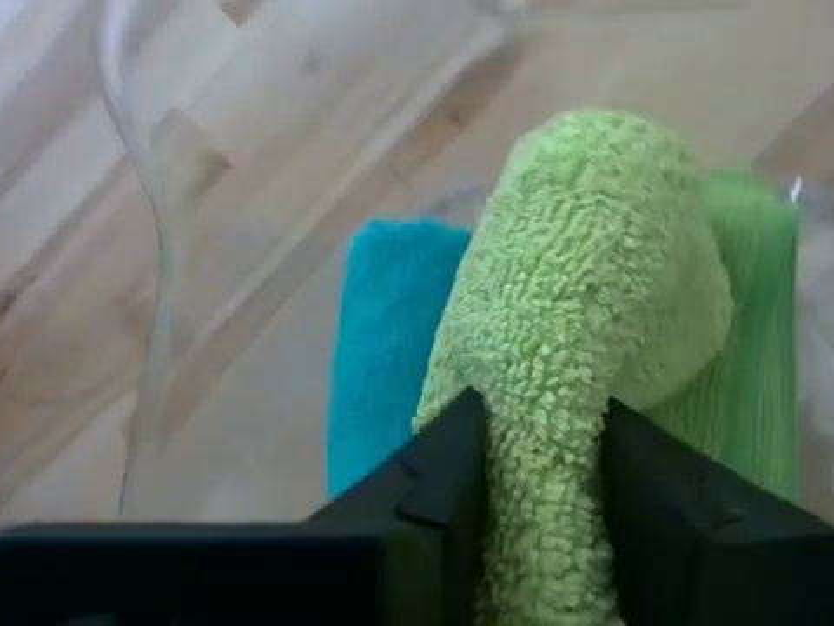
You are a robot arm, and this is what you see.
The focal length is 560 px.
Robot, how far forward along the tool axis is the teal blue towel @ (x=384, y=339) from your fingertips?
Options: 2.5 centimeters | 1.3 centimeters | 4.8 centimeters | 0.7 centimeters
2.5 centimeters
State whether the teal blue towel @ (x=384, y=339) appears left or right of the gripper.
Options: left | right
left
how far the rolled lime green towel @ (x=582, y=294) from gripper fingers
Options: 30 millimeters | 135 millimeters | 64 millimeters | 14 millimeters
30 millimeters
